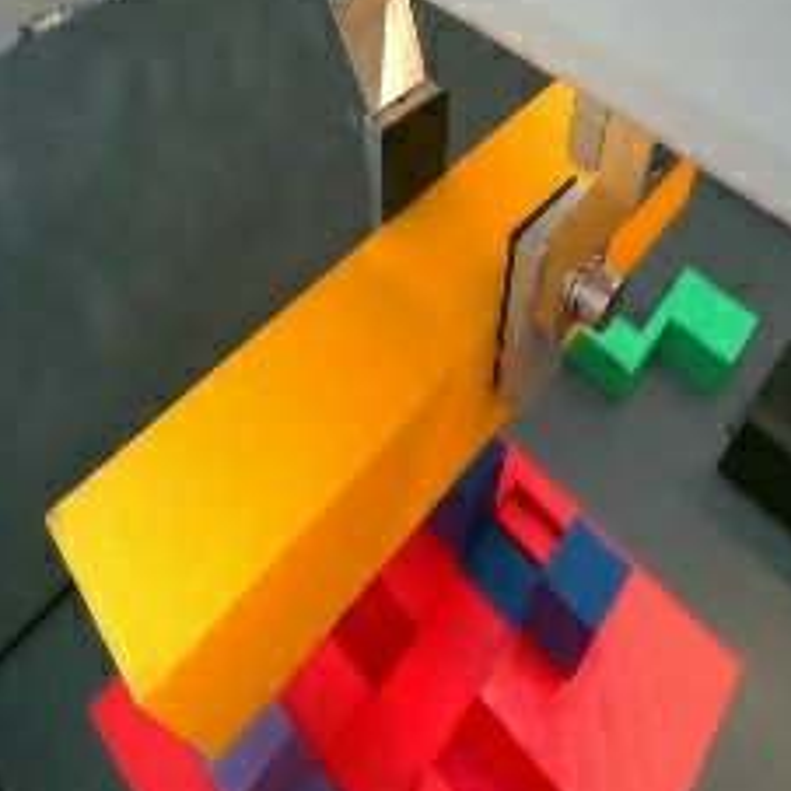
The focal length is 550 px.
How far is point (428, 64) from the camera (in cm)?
46.0
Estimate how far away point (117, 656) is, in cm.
9.7
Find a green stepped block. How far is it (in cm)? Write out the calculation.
Location: (701, 327)
Edges: (604, 390), (745, 304)
Size in the image = √((745 − 604)² + (390 − 304)²) = 165 px
Actual size ≈ 11.9 cm
Depth = focal length × actual size ÷ size in the image = 550 × 11.9 ÷ 165 = 39.7 cm
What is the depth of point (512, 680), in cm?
27.0
